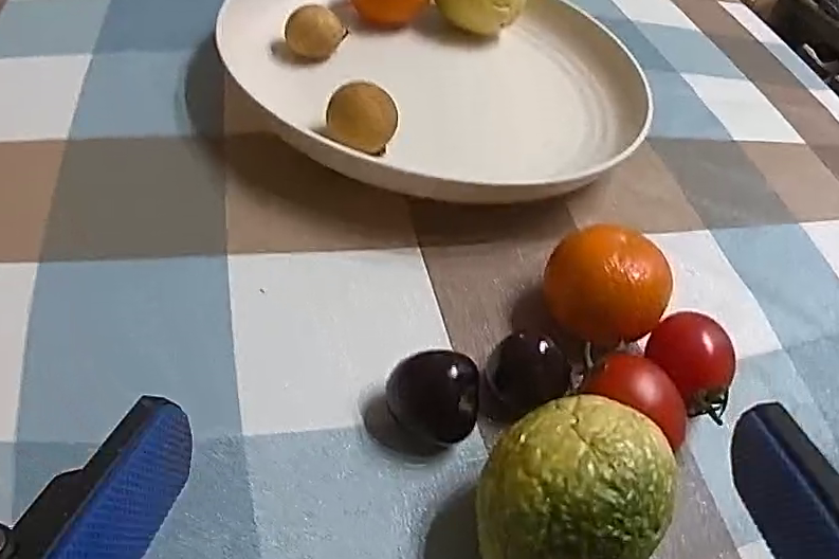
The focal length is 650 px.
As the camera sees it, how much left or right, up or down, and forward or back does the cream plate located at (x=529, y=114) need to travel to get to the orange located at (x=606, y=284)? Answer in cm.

1.2 centimetres right / 6.7 centimetres down / 10.6 centimetres back

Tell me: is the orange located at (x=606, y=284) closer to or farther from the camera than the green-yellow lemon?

Farther

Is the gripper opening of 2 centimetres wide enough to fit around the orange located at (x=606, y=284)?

No

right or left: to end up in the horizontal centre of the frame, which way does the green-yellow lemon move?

Left

